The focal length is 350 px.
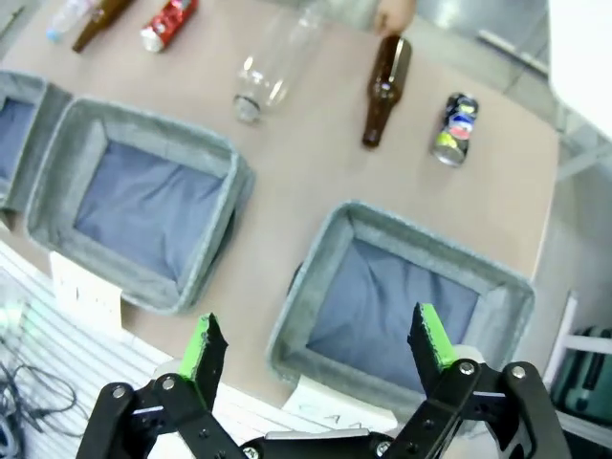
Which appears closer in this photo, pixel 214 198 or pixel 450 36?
pixel 214 198

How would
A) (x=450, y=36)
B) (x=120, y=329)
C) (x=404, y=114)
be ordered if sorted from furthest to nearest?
(x=450, y=36) → (x=404, y=114) → (x=120, y=329)

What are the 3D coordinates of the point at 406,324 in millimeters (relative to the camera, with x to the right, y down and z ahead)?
(132, 121, 452)

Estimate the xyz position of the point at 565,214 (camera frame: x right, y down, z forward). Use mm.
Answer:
(1019, -84, 1124)

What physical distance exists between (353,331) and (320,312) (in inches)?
2.01

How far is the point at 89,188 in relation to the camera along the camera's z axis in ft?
1.516

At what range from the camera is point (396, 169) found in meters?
0.494

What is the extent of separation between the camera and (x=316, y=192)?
1.584 feet

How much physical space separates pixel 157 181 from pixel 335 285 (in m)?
0.296

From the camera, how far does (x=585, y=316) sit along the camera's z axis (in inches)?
41.70

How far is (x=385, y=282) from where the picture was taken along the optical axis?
461 millimetres

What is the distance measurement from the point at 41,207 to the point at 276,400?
1.444 ft

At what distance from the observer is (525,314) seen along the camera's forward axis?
370 mm

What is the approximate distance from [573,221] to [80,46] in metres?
1.674

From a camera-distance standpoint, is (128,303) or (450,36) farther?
(450,36)

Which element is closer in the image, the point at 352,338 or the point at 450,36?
the point at 352,338

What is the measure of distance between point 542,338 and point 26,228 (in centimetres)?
148.9

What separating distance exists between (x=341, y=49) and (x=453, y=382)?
0.564 m

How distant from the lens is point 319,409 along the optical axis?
35.6cm

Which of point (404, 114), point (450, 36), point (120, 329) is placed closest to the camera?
point (120, 329)

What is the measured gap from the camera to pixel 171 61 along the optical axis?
1.681ft

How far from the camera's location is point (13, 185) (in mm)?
403

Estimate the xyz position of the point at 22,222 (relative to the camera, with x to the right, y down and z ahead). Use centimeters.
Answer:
(-51.6, -2.4, 47.0)
